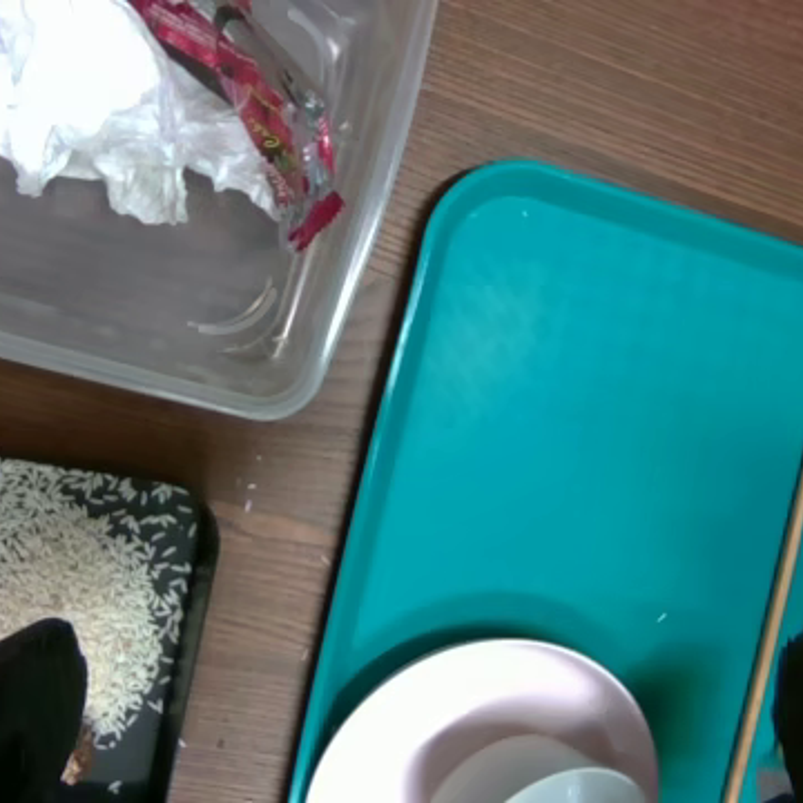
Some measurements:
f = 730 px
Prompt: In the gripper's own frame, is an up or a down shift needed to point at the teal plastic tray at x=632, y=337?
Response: down

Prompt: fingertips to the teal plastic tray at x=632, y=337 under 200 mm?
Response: no

